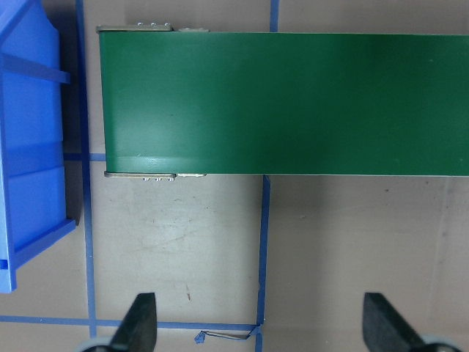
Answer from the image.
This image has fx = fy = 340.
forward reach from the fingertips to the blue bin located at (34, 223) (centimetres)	22.0
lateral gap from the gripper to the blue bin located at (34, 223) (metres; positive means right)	-0.242
